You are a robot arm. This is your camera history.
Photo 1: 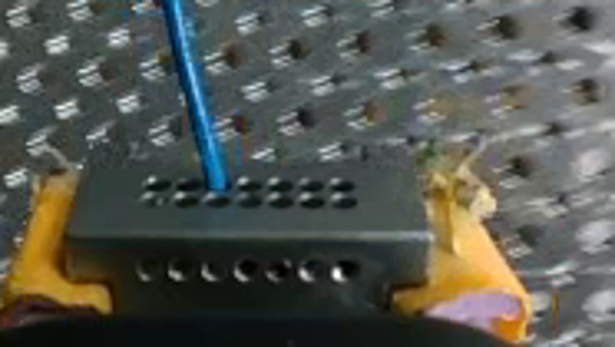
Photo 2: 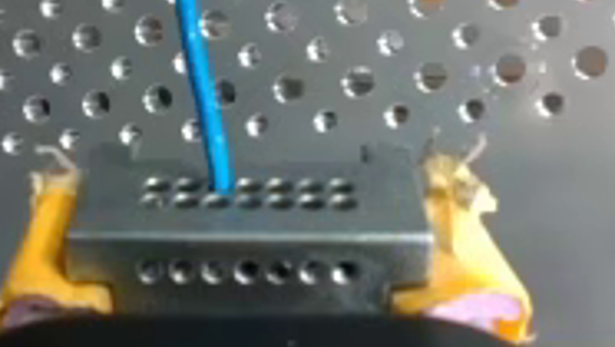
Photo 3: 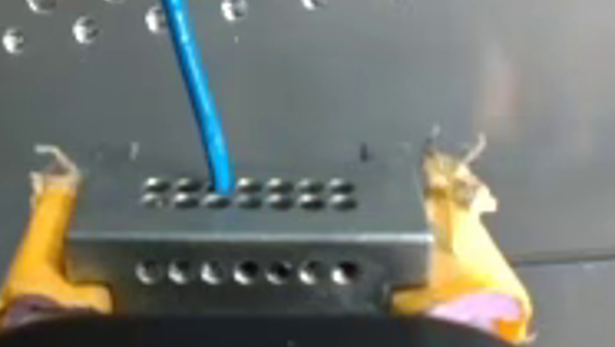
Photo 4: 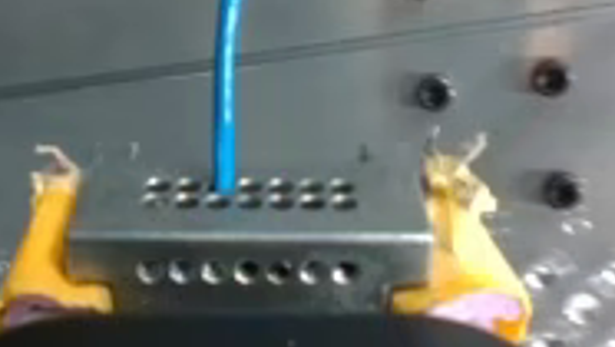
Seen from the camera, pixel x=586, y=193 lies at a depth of 27.0 cm.
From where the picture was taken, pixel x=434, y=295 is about 12.0 cm away.
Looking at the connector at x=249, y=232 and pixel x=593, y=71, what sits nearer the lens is the connector at x=249, y=232.
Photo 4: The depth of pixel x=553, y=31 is 25.9 cm.
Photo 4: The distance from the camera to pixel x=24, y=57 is 29.7 cm.
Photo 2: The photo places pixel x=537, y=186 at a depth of 27.0 cm.
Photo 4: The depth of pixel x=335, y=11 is 27.1 cm.
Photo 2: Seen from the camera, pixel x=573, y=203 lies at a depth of 26.8 cm.
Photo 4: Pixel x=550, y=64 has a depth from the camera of 26.1 cm.
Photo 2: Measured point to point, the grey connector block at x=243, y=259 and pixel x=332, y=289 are 1.1 cm apart.
